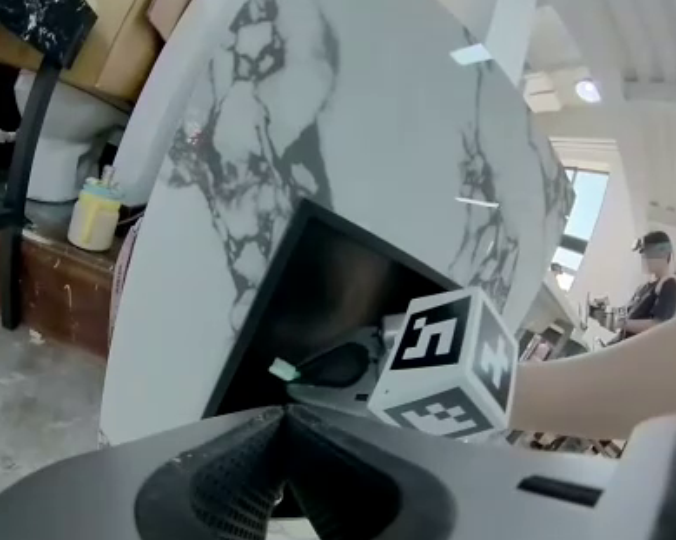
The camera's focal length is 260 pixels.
In this image, which is closer: point (343, 52) or point (75, 355)?
point (343, 52)
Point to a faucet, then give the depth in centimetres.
not visible
What depth would a depth sensor at the camera report for point (218, 58)? (in centimetres) Just the number.
12.5
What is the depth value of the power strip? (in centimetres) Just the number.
not in frame
What's the depth of the low brown wooden cabinet in this frame? (in centimetres) Just the number.
43.9
